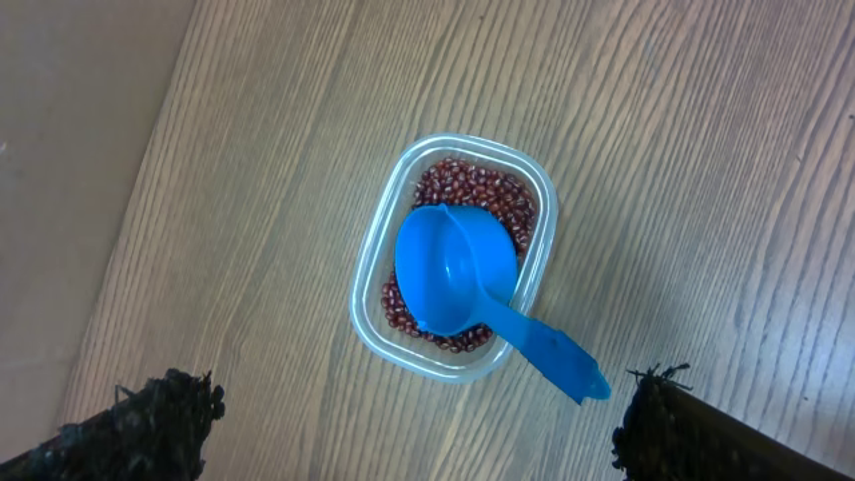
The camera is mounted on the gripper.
| the bowl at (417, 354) ahead of fingertips along the gripper's pointing direction | 16.5 cm |
| required lateral move for the blue scoop | Right |
| lateral gap from the jaws to the bowl | Left: 0.5 cm |
